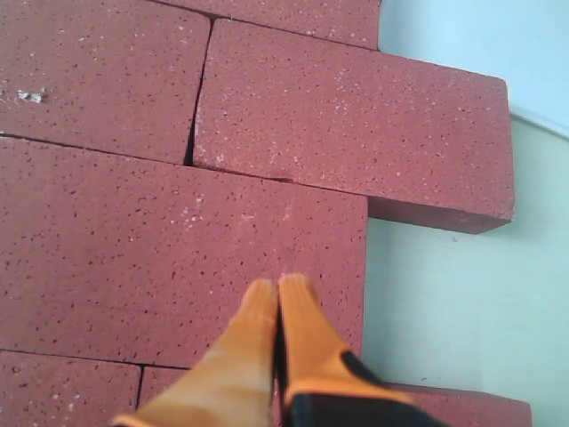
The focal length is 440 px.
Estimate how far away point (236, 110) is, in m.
0.302
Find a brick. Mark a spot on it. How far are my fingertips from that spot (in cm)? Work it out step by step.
Where the fingertips would meet: at (281, 310), depth: about 12.0 cm
Brick: at (179, 258), depth: about 26.6 cm
Ahead = object depth - fingertip depth = 26.6 - 12.0 = 14.6 cm
Right of the fingertips: about -6.3 cm
Down from the fingertips: about 0.7 cm
Distance = sqrt(ahead^2 + right^2 + down^2) = sqrt(14.6^2 + (-6.3)^2 + 0.7^2) = 15.9 cm
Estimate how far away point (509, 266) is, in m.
0.363
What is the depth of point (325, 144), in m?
0.307
